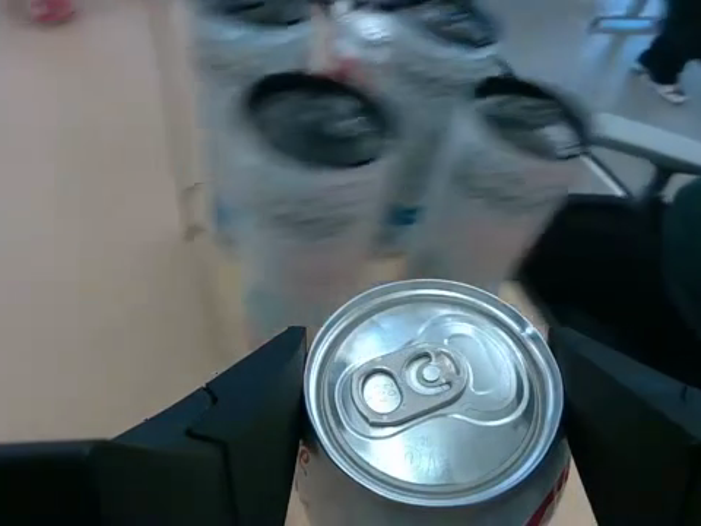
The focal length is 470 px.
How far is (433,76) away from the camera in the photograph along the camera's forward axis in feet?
0.755

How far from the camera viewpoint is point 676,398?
2.63 inches

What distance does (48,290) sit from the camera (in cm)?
35.5

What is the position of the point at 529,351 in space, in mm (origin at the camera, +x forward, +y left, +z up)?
(97, -38, -19)

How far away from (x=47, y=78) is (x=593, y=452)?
57.1cm

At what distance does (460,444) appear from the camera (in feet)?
0.285

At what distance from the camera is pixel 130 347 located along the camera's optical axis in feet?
1.123

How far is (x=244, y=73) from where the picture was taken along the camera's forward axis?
0.210 m

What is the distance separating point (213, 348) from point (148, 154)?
0.208 meters

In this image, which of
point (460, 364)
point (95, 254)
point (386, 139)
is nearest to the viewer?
point (460, 364)

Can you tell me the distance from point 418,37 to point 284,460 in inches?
8.13

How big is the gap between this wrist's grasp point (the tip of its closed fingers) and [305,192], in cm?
7.0

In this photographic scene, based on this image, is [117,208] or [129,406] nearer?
[129,406]

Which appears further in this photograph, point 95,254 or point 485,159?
point 95,254

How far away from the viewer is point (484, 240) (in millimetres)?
205

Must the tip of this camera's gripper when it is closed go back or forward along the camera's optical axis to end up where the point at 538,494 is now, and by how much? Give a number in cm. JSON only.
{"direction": "back", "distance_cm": 2.1}

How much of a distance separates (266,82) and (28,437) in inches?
10.31

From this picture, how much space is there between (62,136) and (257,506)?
463mm

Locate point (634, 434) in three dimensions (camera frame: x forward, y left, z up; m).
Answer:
(0.070, -0.044, -0.027)

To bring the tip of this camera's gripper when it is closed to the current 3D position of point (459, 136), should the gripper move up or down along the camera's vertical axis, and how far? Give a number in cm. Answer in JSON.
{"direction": "up", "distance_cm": 7.1}

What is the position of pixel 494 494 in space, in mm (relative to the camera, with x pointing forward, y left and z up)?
(82, -26, -41)

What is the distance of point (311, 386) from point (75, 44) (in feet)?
1.920

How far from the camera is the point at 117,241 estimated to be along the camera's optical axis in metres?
0.385

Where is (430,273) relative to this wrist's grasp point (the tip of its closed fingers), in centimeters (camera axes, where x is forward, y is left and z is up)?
(12.6, -2.2, 1.5)

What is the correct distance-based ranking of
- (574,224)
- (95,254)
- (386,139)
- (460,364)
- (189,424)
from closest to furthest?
(189,424) < (460,364) < (386,139) < (95,254) < (574,224)

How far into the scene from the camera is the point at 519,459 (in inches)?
3.32

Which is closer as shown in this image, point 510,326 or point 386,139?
point 510,326
